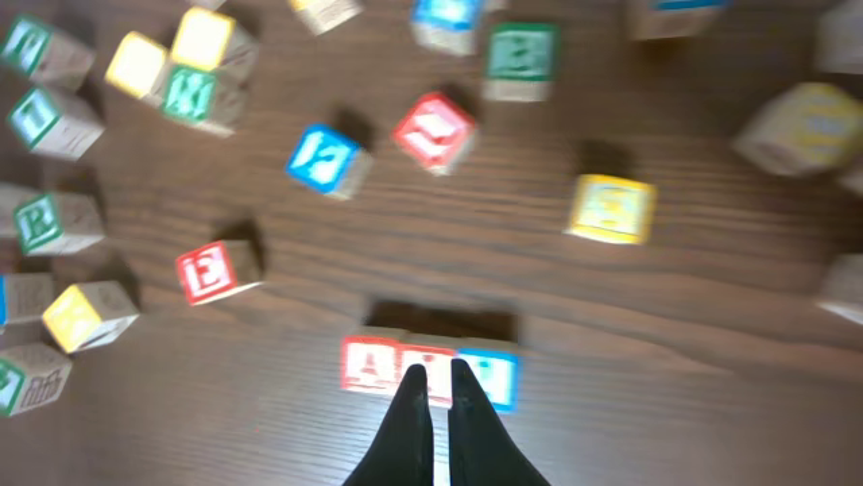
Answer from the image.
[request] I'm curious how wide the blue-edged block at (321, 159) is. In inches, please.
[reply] 1.2 in.
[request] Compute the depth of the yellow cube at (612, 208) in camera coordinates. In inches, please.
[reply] 8.4 in.
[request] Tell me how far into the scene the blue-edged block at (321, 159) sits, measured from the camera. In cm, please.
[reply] 23.7 cm.
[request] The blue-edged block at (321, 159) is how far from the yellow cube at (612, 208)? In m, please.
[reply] 0.153 m.
